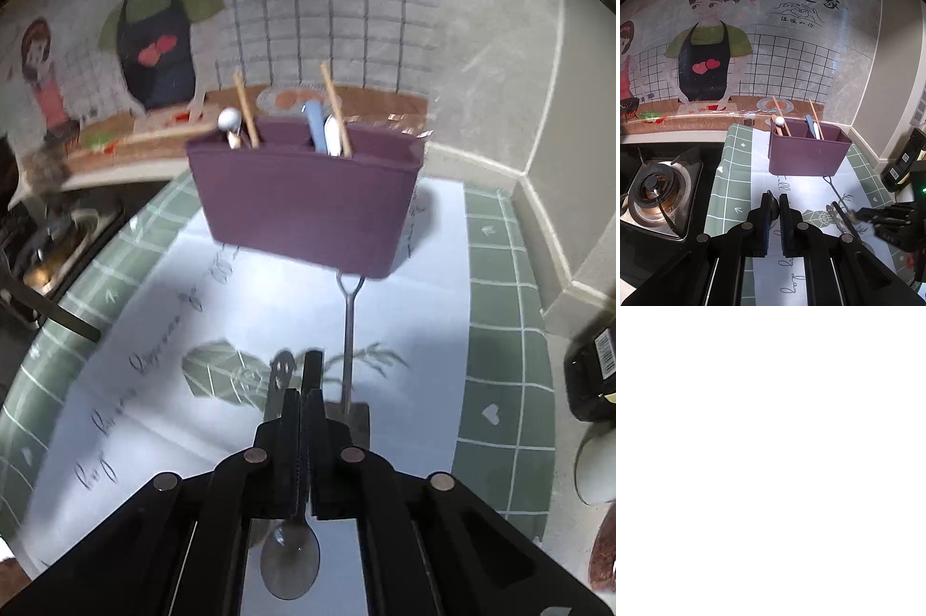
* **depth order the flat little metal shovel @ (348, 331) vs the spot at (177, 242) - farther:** the spot at (177, 242)
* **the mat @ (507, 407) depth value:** 166 millimetres
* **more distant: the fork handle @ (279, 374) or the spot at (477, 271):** the spot at (477, 271)
